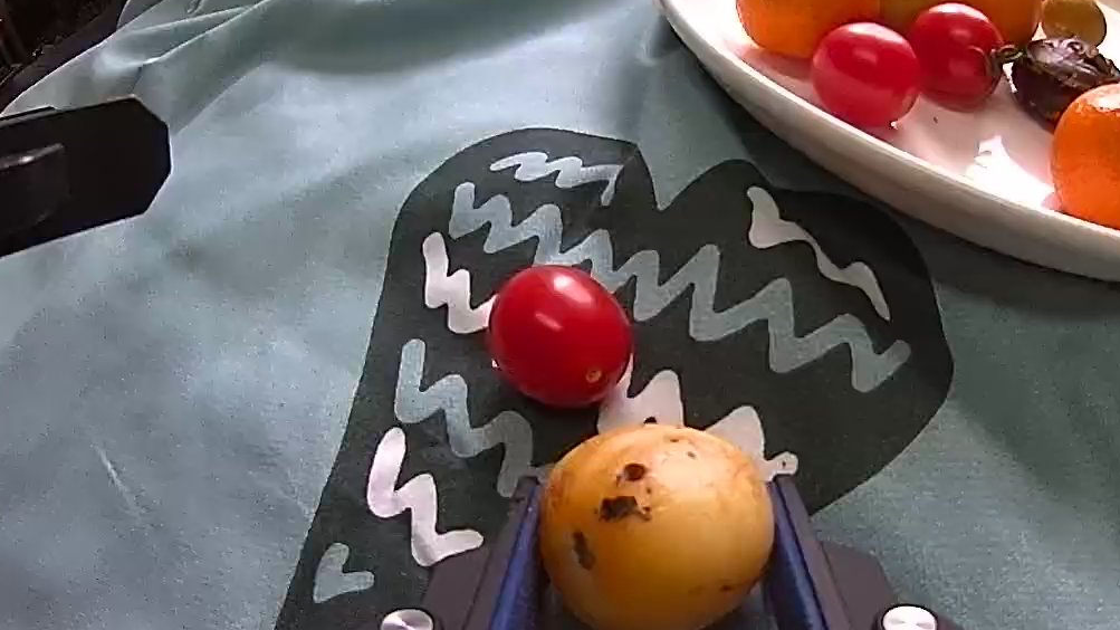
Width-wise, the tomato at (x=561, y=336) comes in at 0.03 m.
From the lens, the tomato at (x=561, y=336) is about 0.13 m away.
